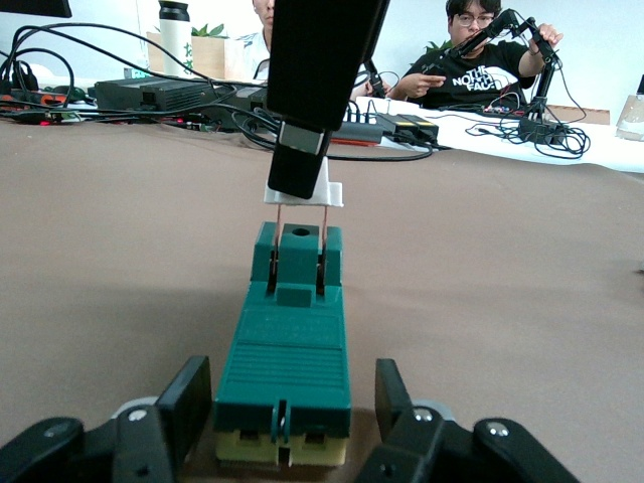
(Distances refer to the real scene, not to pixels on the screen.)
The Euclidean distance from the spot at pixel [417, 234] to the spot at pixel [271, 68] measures 21 cm.
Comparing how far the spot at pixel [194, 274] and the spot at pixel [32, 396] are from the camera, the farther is the spot at pixel [194, 274].
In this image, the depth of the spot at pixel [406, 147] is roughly 62 cm.
